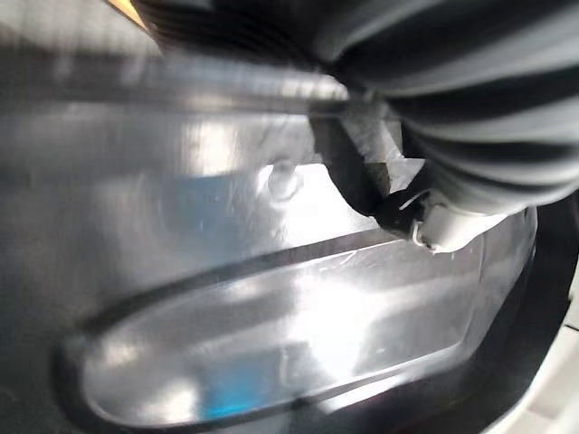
What is the distance between the camera and the spot at pixel 304,80, in cm? A rough figure will do. Spell it out.

seven centimetres

Taking depth into account, what's the distance between the spot at pixel 173,94 and the spot at pixel 102,394, in cm? A rough figure will do. Spell it out.

nine centimetres

Looking at this photo, what's the depth of the spot at pixel 173,94, in cm? A rough figure will do. Spell it out.

six centimetres

Depth to the spot at pixel 182,81, please. Report lengths in cm. A rough figure will do. Spell it out.

six centimetres

Tell me the distance from the camera to the spot at pixel 418,231. Report lengths in cm. A rough figure will do. Spell it out.

eight centimetres

